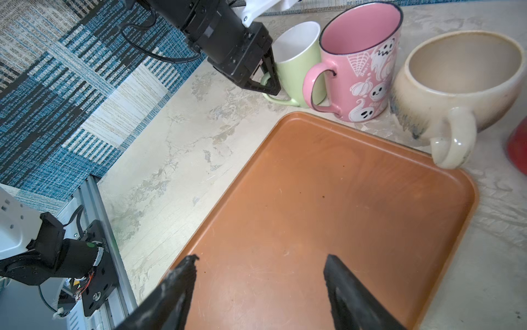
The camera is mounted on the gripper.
What translation, sideways and vertical only, points the jaws at the light green mug at 296,57, in cm? Round it.
right 5 centimetres and up 9 centimetres
Is the fingertip distance to the orange tray at 313,200 shorter than 9 centimetres? Return a boolean.
false
remaining gripper advance to the light green mug at 296,57, in cm? Round it.
22 centimetres
